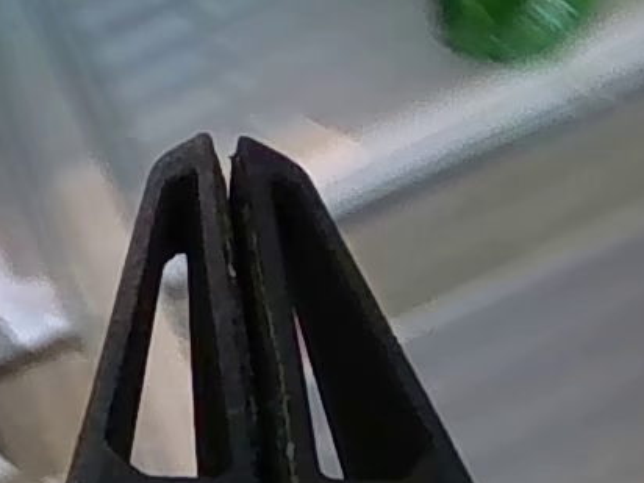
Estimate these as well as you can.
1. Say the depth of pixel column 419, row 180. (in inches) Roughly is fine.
21 in
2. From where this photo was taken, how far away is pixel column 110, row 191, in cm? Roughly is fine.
41 cm
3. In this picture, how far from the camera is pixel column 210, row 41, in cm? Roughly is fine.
51 cm
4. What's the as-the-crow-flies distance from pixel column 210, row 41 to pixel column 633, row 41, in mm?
222 mm
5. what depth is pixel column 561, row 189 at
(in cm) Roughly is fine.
56 cm
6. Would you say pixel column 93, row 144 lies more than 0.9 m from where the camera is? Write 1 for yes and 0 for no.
0
